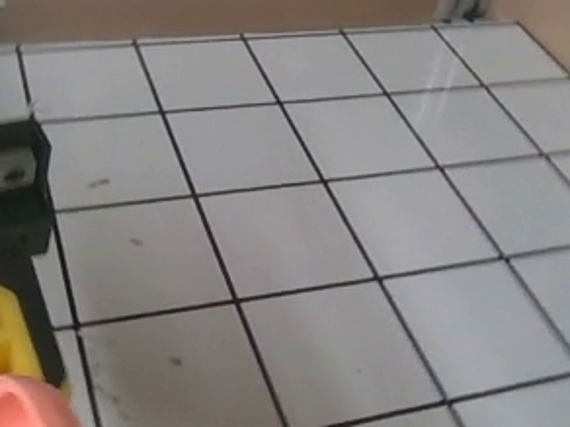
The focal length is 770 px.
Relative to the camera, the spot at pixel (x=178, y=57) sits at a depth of 0.677 metres.
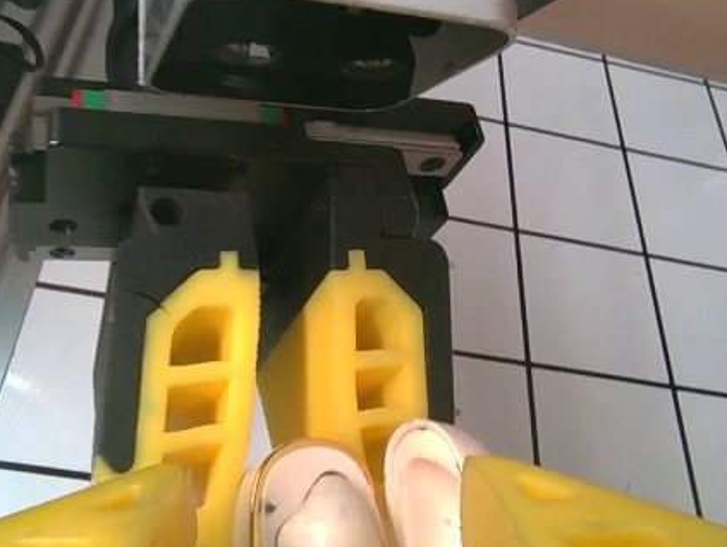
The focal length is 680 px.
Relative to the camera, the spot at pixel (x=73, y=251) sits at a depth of 0.149 metres.
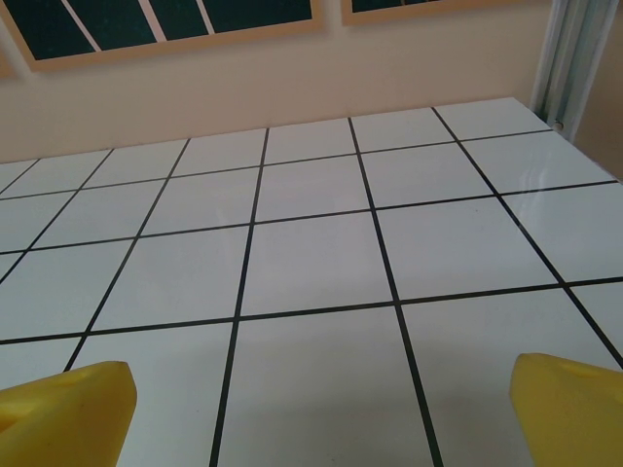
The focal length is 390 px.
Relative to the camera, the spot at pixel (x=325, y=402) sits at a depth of 0.191 metres.
